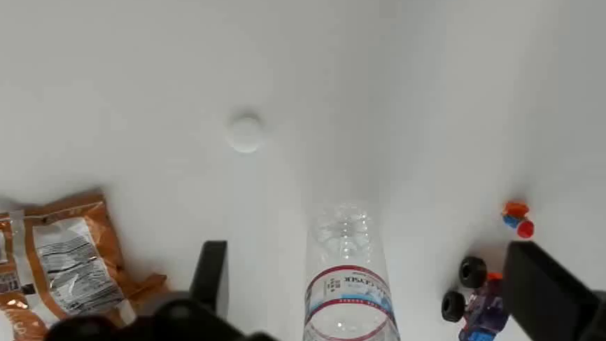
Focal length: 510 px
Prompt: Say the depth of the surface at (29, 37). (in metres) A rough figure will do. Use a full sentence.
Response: Looking through the camera, the surface at (29, 37) is about 0.39 m away.

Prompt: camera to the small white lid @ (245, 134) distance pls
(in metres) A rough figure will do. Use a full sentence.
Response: The z-distance from the camera to the small white lid @ (245, 134) is 0.41 m.

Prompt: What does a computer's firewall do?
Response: Filters network traffic

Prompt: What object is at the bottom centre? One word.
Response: Bottle

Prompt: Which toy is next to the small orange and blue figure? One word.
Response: Car

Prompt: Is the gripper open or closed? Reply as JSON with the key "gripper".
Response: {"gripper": "open"}

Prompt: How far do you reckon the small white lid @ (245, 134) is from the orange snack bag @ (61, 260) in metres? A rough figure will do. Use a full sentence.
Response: The distance separating the small white lid @ (245, 134) and the orange snack bag @ (61, 260) is roughly 0.20 m.

